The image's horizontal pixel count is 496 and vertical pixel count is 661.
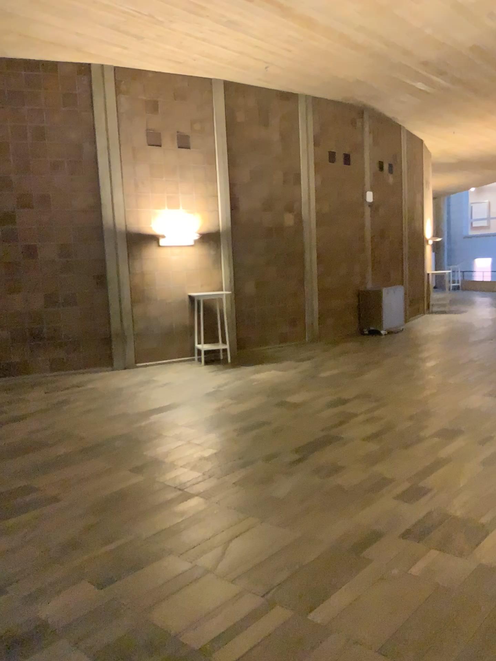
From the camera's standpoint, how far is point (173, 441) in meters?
4.97

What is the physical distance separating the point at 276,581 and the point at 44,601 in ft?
3.68

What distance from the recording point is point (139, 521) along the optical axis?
136 inches

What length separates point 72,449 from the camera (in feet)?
16.1

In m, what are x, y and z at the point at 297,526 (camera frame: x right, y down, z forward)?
(0.30, 1.21, 3.28)

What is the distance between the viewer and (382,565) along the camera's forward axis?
2.83m

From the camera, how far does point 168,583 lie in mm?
2746

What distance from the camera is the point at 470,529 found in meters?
3.15

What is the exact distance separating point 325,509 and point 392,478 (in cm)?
70

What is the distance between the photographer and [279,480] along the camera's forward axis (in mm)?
3980

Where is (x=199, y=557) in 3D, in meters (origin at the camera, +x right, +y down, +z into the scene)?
(-0.26, 1.27, 2.98)

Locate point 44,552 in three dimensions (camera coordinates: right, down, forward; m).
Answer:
(-1.14, 1.29, 3.11)

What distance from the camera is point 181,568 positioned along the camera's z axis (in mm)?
2883

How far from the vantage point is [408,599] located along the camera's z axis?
254 centimetres
